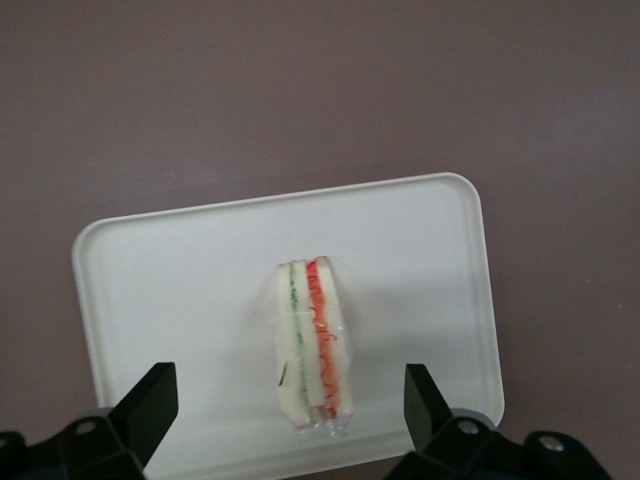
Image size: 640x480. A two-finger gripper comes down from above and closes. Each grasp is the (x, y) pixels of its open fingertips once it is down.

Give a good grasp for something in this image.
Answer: [[271, 362], [355, 363]]

